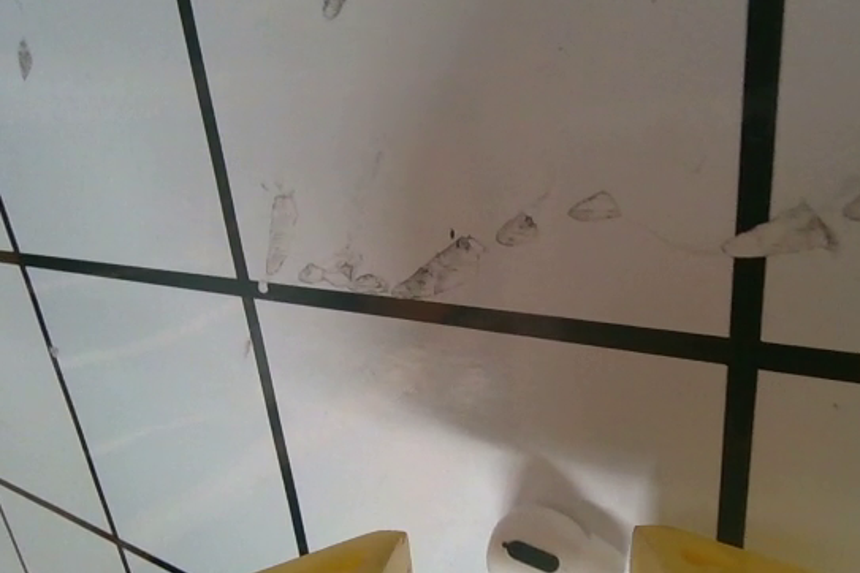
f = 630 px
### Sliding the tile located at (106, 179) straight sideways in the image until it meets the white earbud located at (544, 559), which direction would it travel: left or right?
Right.

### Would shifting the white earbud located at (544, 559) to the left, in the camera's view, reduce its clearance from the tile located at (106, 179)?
Yes.

